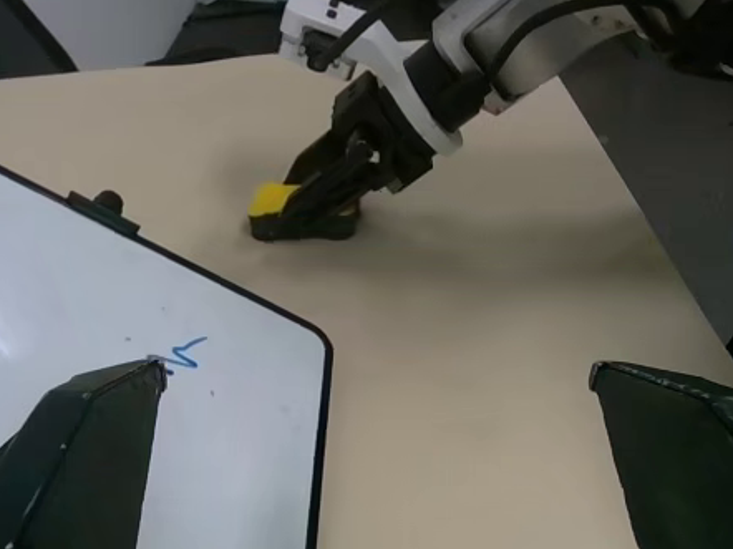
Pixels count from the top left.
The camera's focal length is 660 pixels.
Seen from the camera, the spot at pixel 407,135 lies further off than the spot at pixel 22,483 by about 302 millimeters.
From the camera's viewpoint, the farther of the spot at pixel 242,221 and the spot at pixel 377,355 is the spot at pixel 242,221.
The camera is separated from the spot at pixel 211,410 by 268 millimeters.
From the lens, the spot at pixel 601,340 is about 343 millimeters away.
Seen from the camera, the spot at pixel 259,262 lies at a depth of 409 millimeters.
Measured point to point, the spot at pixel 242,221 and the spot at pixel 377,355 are 160 millimeters apart.
